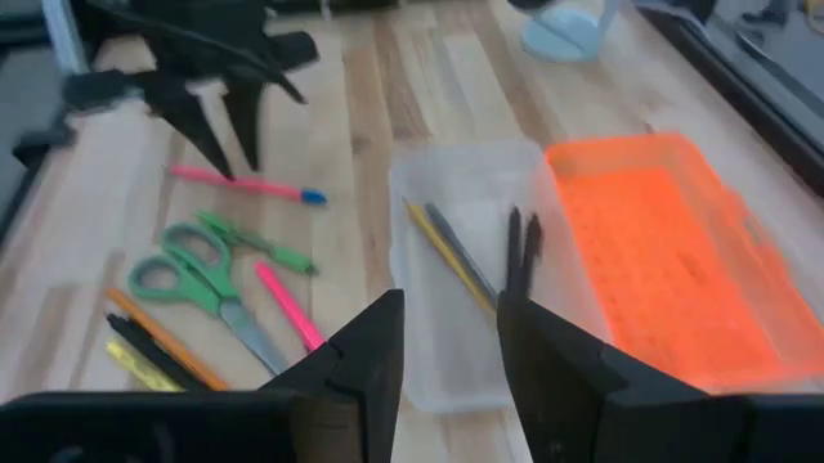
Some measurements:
Sweeping your eyes across this photo in one direction, from which side, left or right, should you start so that the yellow pencil at x=416, y=212 is seen before the orange pencil at x=119, y=297?
right
Is a left pan the correct fix for the orange pencil at x=119, y=297 being off-centre?
yes
Would a hand coming straight in from the left edge of the frame pass the yellow pen at x=130, y=360's horizontal position before reaching the pink pen at x=310, y=335's?
yes
Drag the yellow pen at x=130, y=360 horizontally toward the nearest side edge of the frame. Which of its sides is at the back, right or left?
right
Would the pink pen at x=310, y=335 survive a crop that discards everything to the left of the gripper?
no
